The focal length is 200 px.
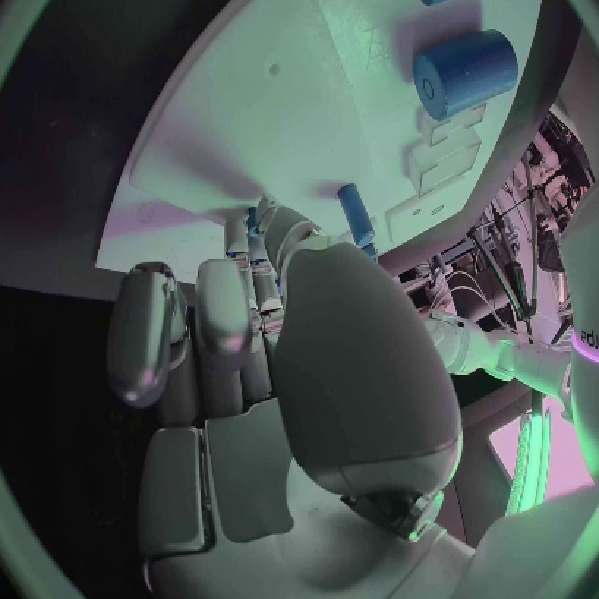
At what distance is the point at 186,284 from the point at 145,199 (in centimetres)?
13.4

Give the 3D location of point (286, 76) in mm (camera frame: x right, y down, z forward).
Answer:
(-6, -76, 62)

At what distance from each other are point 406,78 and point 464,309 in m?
1.699

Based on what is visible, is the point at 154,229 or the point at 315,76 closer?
the point at 315,76

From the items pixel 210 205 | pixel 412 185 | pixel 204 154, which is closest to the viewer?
pixel 204 154

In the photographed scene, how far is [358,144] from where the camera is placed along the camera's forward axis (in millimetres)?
107

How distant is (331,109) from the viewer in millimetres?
83

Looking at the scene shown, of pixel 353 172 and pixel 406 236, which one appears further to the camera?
pixel 406 236

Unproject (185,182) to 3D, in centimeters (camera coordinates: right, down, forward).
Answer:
(-6.3, -5.0, 8.9)

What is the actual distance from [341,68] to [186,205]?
10.5 cm

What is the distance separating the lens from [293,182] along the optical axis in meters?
0.120

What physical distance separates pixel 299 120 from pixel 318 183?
0.048m

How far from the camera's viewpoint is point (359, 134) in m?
0.100

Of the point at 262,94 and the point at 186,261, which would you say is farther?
the point at 186,261

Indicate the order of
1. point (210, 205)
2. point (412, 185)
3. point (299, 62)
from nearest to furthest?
point (299, 62) → point (210, 205) → point (412, 185)

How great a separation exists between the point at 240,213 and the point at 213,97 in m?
0.072

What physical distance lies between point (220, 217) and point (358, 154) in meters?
0.101

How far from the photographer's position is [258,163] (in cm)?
9.8

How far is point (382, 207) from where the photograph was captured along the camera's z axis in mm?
203

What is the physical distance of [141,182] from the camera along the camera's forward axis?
7.6 cm

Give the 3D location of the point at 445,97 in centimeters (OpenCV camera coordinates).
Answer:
(7.0, -7.6, 5.7)

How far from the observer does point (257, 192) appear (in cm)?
11.7

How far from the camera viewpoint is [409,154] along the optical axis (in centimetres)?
13.4
